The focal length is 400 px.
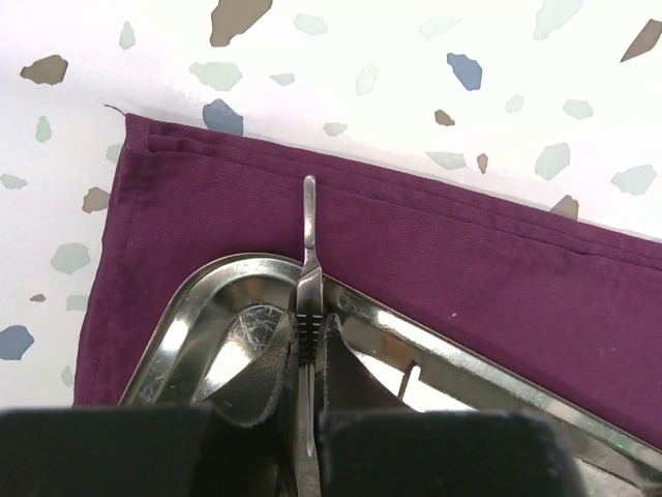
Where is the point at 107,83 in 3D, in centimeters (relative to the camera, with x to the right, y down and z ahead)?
(-7.8, -5.7, 13.5)

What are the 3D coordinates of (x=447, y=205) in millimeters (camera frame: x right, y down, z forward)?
(40, -17, 146)

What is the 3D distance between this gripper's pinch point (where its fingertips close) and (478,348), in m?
0.065

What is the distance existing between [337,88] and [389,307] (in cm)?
8.1

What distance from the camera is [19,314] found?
0.148 metres

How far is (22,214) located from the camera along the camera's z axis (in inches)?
5.56

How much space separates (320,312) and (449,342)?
0.053 metres

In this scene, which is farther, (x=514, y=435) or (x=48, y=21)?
(x=48, y=21)

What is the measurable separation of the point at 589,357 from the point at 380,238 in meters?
0.099

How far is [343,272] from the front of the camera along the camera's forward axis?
148 millimetres

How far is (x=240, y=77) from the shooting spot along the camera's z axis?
137mm

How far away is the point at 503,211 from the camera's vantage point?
0.486 ft

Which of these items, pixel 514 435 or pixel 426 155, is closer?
pixel 514 435

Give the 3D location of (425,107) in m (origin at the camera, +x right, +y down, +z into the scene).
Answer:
(0.031, -0.051, 0.143)

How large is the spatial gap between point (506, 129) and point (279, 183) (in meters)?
0.084

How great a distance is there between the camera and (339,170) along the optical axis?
142 mm

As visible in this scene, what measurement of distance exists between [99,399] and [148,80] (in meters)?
0.118

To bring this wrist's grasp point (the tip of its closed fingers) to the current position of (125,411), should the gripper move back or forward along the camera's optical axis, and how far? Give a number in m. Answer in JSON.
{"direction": "back", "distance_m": 0.115}

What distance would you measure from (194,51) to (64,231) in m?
0.079

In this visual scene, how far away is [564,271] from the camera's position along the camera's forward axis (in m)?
0.153

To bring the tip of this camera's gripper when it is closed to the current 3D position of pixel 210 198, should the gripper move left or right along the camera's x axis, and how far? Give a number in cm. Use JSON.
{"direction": "left", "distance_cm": 3.6}

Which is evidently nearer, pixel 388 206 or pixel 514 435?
pixel 514 435

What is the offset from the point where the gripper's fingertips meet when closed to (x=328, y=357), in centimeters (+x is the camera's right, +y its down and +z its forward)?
(0.6, 0.2, -4.9)

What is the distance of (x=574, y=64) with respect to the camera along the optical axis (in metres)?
0.142

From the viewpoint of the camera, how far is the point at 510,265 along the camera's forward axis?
0.497 ft
